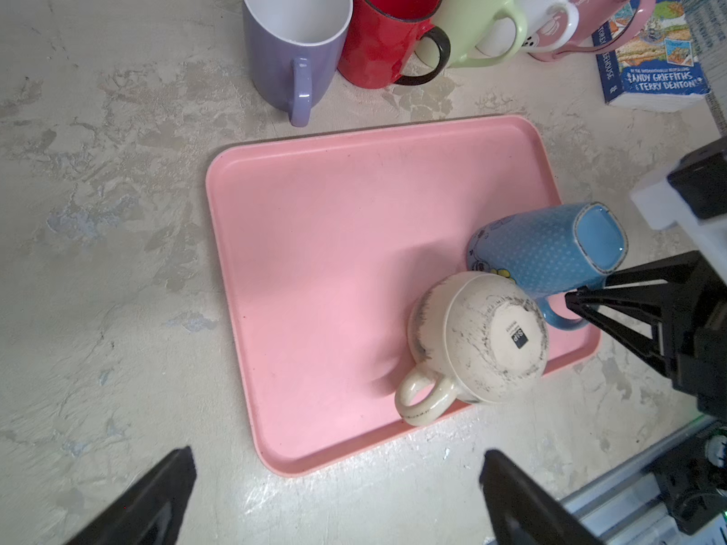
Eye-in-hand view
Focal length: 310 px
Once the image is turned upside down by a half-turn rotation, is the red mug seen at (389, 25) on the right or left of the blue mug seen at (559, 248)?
right
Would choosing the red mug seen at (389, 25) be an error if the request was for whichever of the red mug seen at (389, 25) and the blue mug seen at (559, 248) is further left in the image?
no
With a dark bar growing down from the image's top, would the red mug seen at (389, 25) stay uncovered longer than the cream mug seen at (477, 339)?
no
